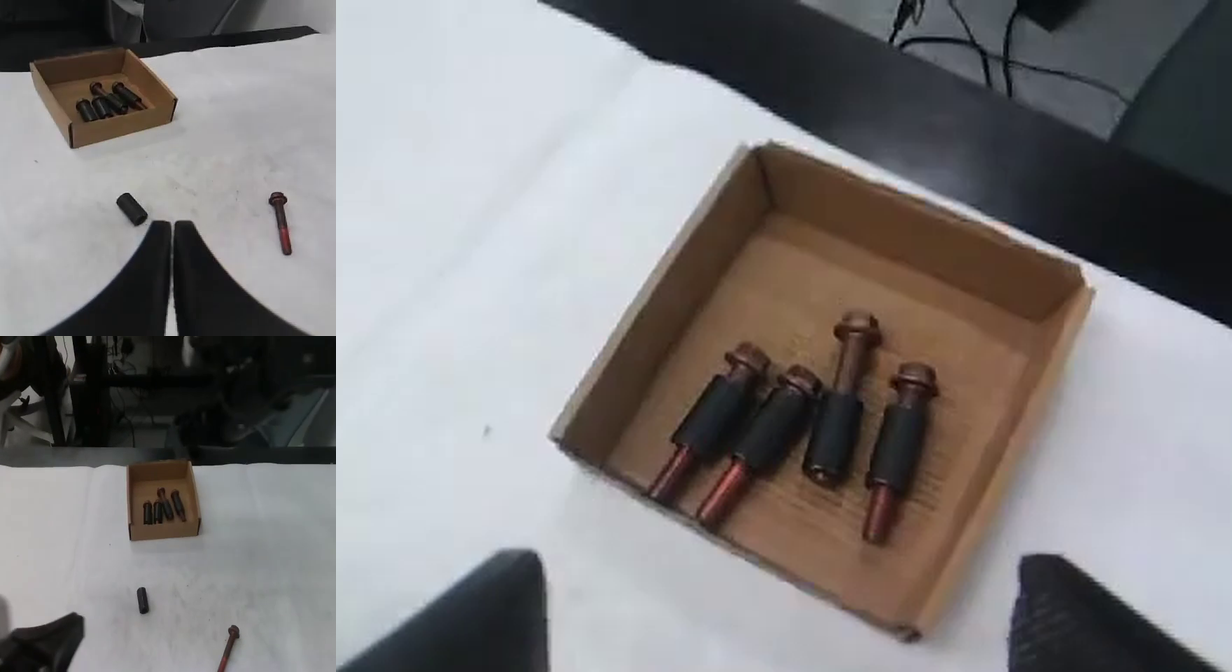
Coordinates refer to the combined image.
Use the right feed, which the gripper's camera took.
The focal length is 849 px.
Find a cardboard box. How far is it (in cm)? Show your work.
Location: (640, 347)
Endpoints: (652, 275), (1015, 466)
Size in the image = sqrt((1015 - 652)^2 + (466 - 275)^2) = 410 px
Physical size ≈ 15.8 cm
Depth = focal length * physical size / size in the image = 849 * 15.8 / 410 = 32.7 cm
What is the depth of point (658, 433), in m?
0.36
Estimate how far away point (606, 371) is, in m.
0.33
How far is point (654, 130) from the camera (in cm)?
41.6
